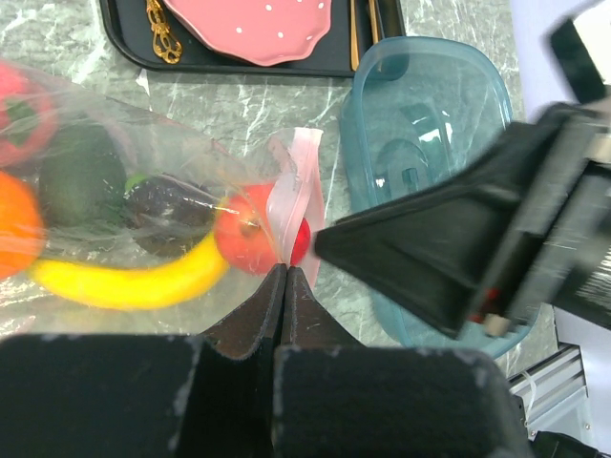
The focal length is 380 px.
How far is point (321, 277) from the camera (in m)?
0.41
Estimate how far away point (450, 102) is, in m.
0.53
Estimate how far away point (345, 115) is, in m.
0.40
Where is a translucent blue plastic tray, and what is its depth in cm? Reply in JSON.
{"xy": [427, 104], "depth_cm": 50.7}
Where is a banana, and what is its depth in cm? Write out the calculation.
Location: (159, 286)
Edges: (50, 291), (227, 264)
Size in the image = √((227 - 50)² + (291 - 264)²) = 179 px
Physical size ≈ 12.8 cm
Depth = focal length · physical size / size in the image = 380 · 12.8 / 179 = 27.2 cm
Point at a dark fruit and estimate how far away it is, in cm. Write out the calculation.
Location: (170, 212)
Edges: (126, 203), (209, 231)
Size in the image = √((209 - 126)² + (231 - 203)²) = 88 px
Physical size ≈ 6.6 cm
Depth = focal length · physical size / size in the image = 380 · 6.6 / 88 = 28.5 cm
